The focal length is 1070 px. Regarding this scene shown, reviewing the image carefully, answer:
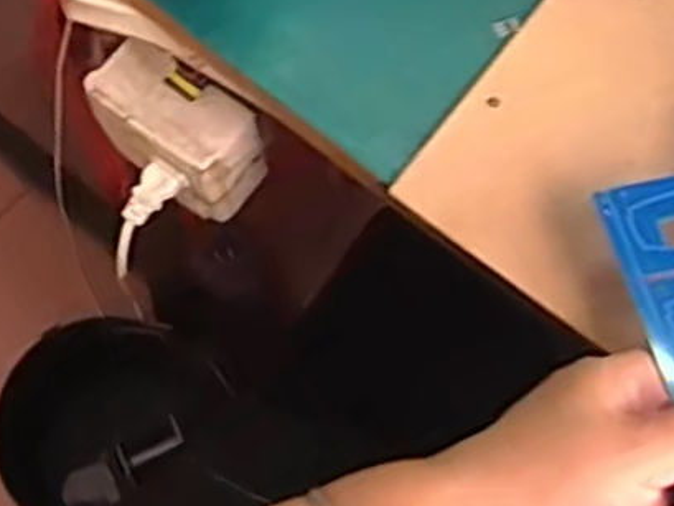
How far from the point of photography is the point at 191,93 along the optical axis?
1.785ft

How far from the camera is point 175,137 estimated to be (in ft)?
1.787

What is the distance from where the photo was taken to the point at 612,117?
0.488 meters

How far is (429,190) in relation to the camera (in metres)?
0.465

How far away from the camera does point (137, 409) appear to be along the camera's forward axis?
1102mm

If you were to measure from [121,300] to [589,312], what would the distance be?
762 mm

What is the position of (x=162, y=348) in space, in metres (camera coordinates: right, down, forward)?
(-0.169, 0.089, 1.023)

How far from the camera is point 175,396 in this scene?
105.3cm

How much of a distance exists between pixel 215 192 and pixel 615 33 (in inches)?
8.63

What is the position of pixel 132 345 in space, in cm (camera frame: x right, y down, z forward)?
(-20.5, 8.9, 106.2)

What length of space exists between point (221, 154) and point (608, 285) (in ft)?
0.665

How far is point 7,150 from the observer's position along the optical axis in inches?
45.95

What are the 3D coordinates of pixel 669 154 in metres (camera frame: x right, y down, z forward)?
(0.145, -0.045, 0.482)

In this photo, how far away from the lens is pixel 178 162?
55.0 centimetres

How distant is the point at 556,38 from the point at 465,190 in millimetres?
92

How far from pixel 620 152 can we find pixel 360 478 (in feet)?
0.629

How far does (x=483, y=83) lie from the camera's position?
48.8cm

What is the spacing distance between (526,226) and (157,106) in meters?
0.202
